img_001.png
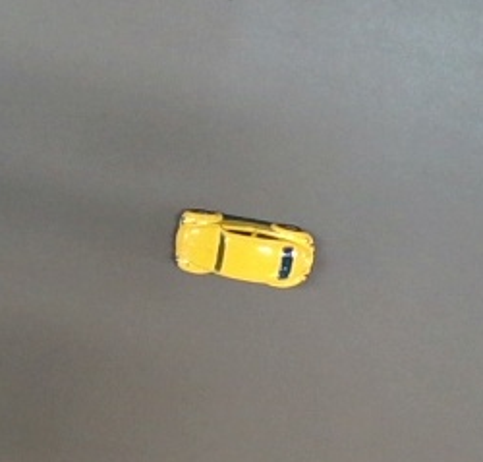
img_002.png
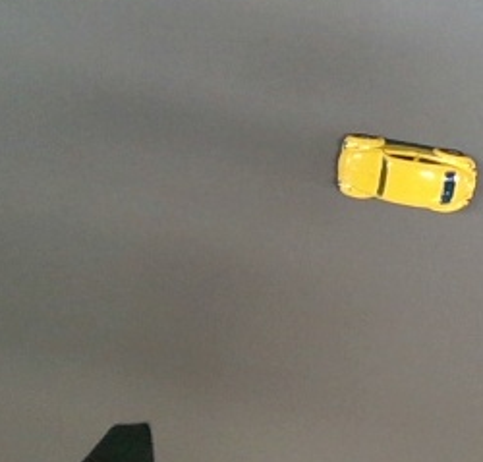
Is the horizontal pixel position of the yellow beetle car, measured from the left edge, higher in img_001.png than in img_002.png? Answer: no
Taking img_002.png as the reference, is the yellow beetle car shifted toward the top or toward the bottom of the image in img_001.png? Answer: toward the bottom
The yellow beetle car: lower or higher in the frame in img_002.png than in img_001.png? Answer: higher
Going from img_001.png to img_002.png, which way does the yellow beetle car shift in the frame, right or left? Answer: right
